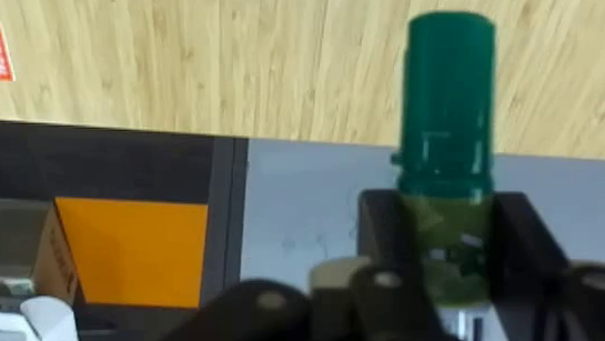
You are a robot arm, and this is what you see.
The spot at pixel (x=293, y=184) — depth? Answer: 0.74 m
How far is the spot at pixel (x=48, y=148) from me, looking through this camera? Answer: 1.97 m
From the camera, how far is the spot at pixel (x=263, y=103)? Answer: 0.53 m
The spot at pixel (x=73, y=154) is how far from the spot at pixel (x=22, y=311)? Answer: 0.40 m
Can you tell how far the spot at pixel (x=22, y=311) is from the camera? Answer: 1.98 m
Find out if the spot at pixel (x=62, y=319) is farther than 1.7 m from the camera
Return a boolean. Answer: True
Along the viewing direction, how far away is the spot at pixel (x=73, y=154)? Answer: 1.99 m
